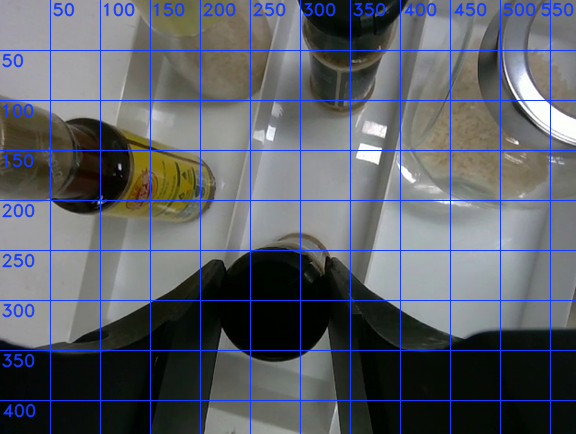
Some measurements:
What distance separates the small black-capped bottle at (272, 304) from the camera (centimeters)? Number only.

12.5

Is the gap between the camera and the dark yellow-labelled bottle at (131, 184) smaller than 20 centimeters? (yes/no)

yes

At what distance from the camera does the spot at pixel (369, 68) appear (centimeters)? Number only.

16.4

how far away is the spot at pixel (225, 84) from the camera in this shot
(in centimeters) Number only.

21.4

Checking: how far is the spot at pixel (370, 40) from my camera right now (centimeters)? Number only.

13.7

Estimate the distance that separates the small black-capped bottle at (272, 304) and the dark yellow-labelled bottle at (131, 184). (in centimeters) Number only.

7.2

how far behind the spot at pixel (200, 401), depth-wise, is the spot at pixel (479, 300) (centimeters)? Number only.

11.6

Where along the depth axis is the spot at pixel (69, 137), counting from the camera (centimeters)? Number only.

10.9

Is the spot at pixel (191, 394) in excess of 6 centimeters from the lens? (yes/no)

yes

